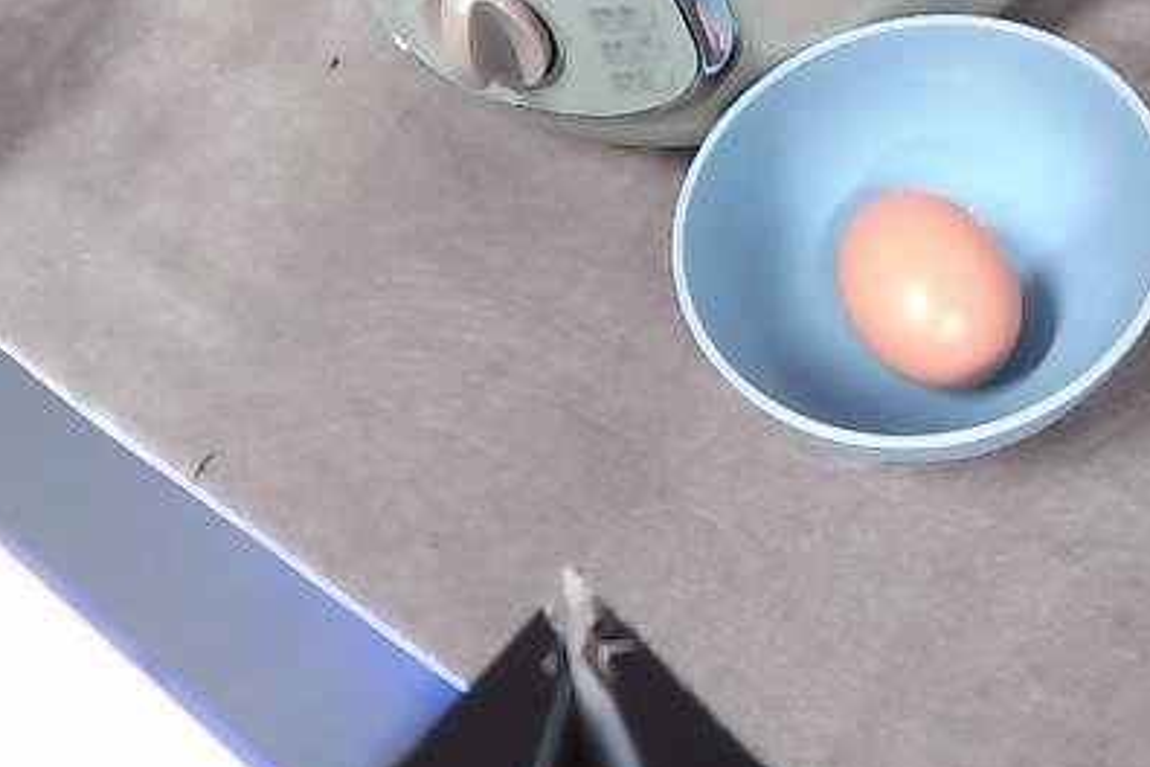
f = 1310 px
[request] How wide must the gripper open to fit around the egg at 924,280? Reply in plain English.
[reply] Looks like 5.5 cm.
